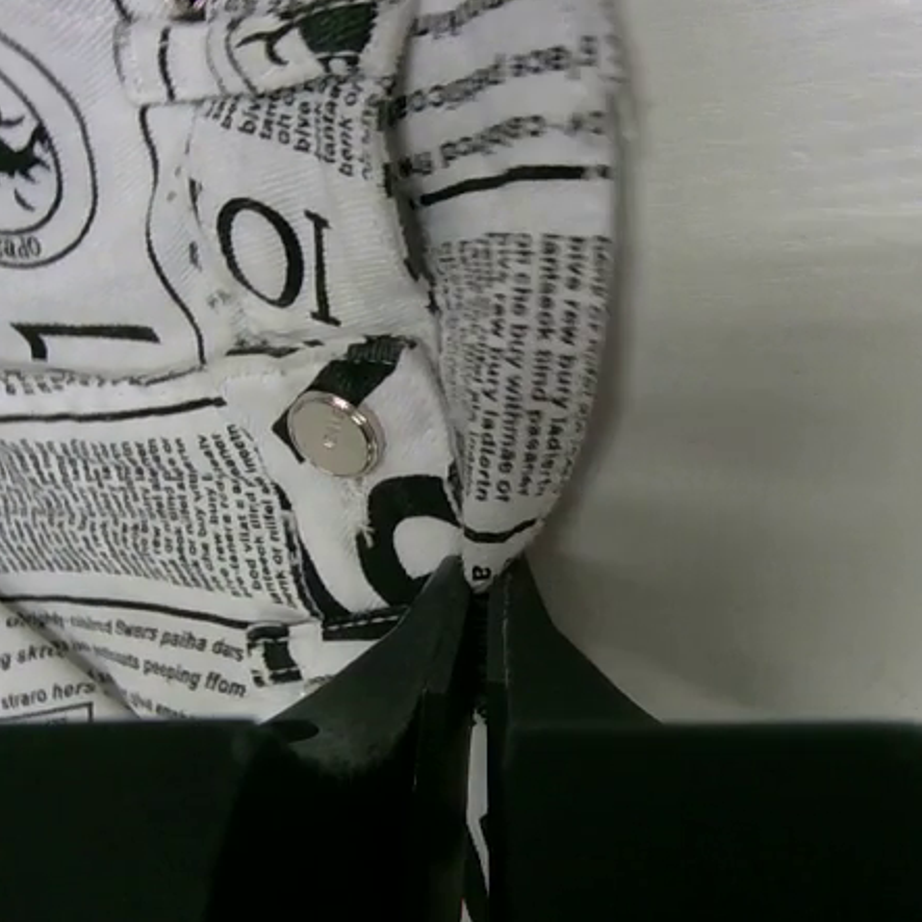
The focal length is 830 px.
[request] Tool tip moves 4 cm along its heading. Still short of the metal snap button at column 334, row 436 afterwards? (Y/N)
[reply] N
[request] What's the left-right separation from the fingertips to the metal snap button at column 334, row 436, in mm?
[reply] left 28 mm
